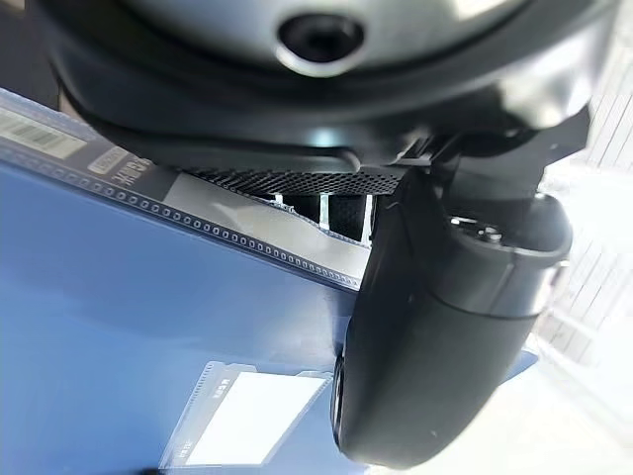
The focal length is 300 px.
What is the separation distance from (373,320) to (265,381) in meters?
0.063

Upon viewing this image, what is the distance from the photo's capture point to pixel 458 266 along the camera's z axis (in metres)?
0.050

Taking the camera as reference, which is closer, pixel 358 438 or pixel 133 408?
pixel 358 438

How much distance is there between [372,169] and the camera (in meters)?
0.089

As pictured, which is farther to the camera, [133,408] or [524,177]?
[133,408]

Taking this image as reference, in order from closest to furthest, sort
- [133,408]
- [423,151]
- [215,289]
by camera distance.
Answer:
[423,151]
[215,289]
[133,408]

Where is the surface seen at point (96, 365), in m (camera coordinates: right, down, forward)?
(-0.076, 0.037, 0.097)

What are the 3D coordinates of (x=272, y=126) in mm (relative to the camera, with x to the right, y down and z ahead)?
(-10, -21, 51)

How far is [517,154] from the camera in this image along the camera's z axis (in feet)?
0.167

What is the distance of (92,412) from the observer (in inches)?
4.27

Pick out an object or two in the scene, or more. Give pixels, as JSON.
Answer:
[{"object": "blue folder", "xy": [118, 326]}]

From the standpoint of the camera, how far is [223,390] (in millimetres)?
112

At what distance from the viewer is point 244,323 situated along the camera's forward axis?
0.093m

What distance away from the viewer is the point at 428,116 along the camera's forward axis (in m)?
0.048

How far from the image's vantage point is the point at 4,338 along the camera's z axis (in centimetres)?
8.6

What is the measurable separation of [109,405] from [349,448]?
0.088 metres

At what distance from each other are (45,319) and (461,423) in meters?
0.115

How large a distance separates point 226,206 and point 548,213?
0.078m
